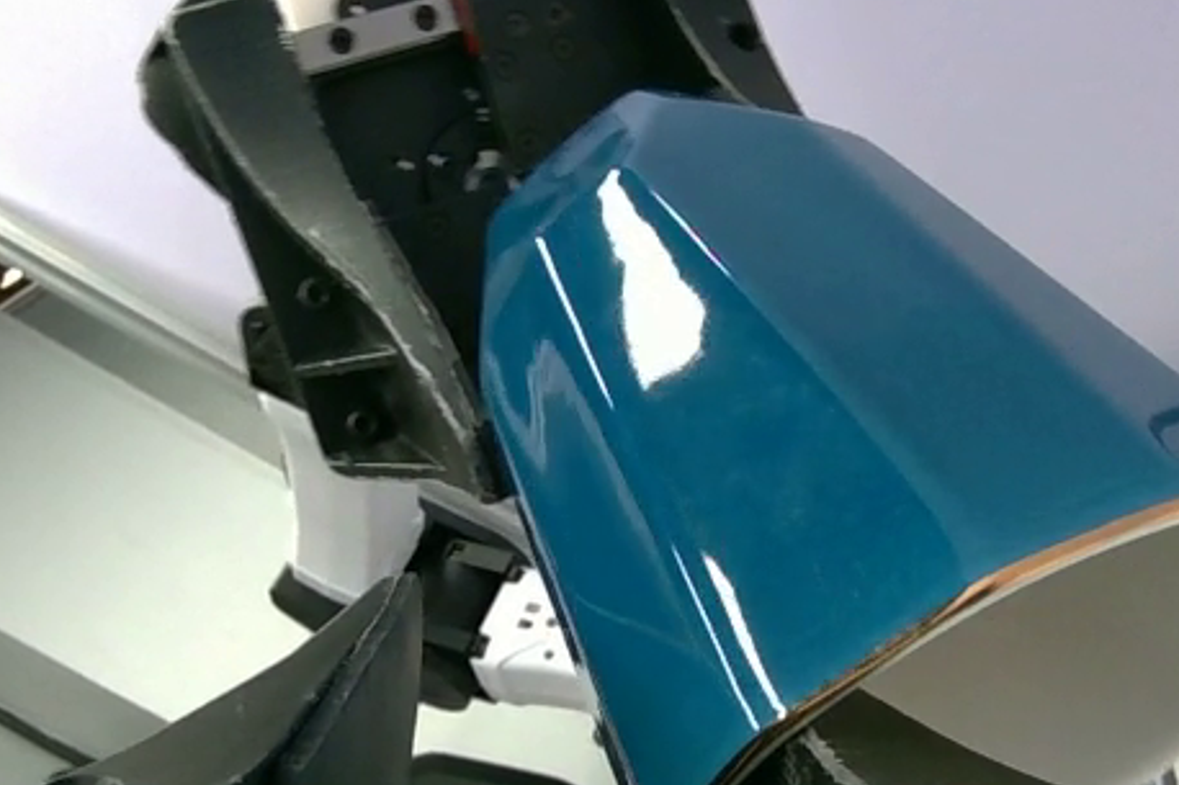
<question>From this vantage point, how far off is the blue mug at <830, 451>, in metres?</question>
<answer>0.094 m</answer>
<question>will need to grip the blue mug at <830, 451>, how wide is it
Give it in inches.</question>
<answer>2.8 in</answer>
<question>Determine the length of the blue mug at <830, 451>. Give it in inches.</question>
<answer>4.3 in</answer>
